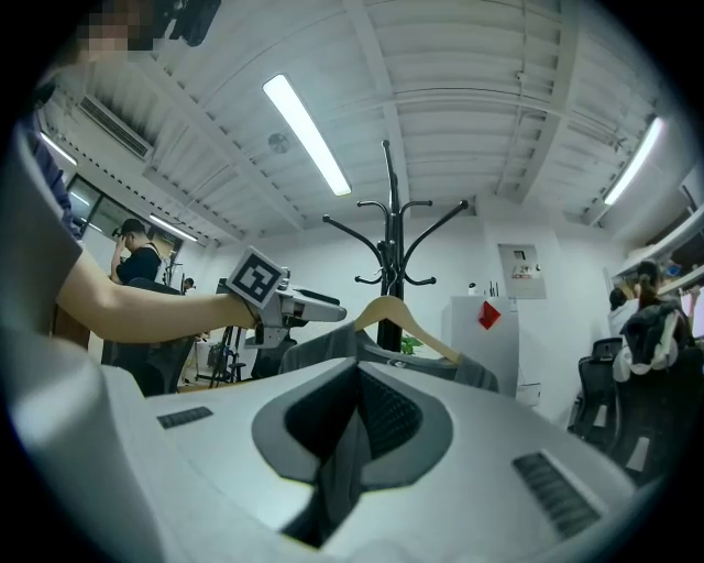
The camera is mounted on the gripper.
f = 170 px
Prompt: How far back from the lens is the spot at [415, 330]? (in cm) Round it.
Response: Somewhere near 28 cm.

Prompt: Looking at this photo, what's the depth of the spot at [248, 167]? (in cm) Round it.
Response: Its depth is about 148 cm.

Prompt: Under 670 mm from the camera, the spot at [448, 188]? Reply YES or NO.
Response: NO

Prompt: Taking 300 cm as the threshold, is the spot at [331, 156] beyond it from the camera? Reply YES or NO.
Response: NO

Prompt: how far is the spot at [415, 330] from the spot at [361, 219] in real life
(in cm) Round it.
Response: 213 cm or so.

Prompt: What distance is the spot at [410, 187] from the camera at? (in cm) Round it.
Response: I'd say 170 cm.

